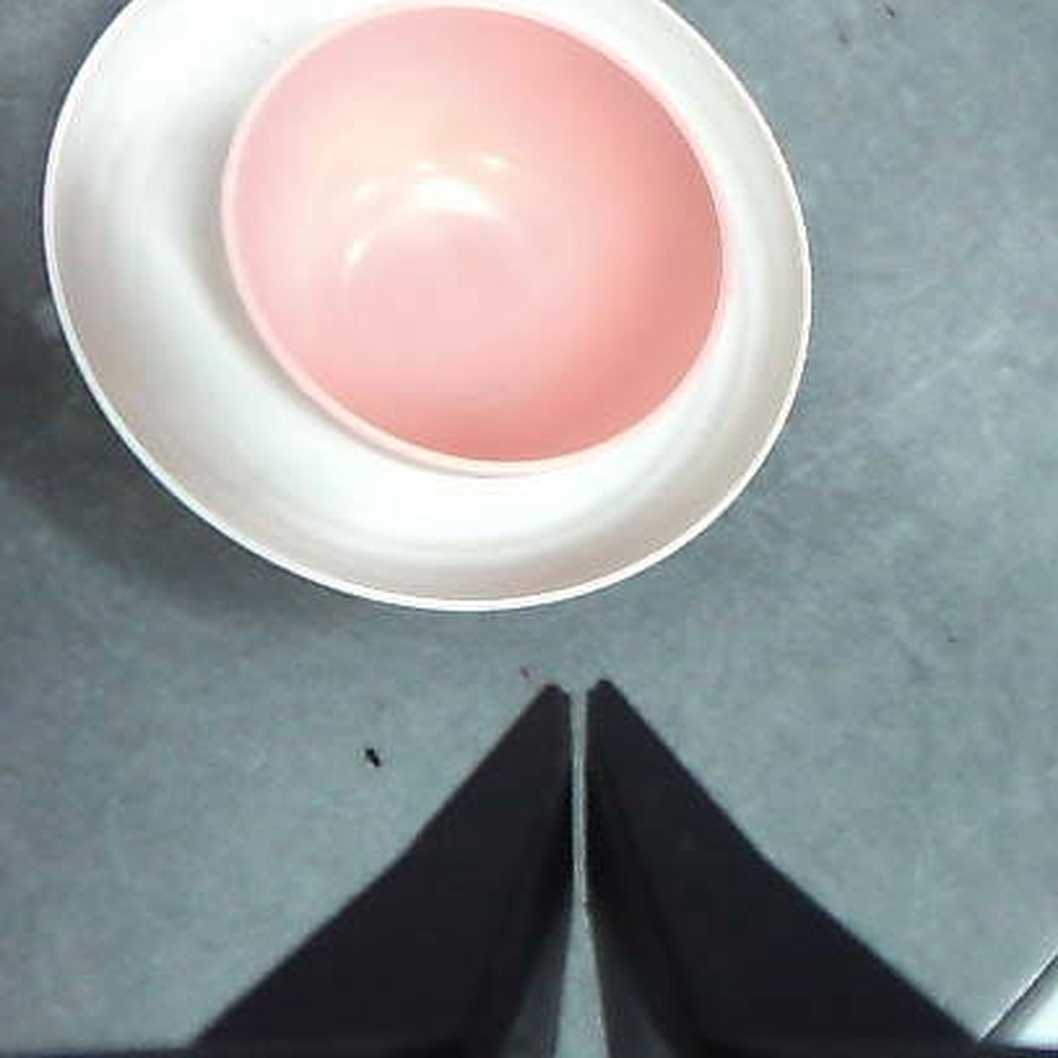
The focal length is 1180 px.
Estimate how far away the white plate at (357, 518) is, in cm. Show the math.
Physical size ≈ 19.8 cm
Edge pixels: (48, 256), (807, 256)
Size in pixels = 807 - 48 = 759 px
Distance = focal length × physical size / size in pixels = 1180 × 19.8 / 759 = 30.8 cm
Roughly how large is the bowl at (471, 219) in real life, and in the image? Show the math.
Physical size ≈ 12.4 cm
Edge pixels: (224, 239), (721, 239)
Size in pixels = 721 - 224 = 497 px
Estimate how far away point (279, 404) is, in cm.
29.9
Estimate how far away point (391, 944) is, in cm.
7.6
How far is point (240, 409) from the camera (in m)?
0.29
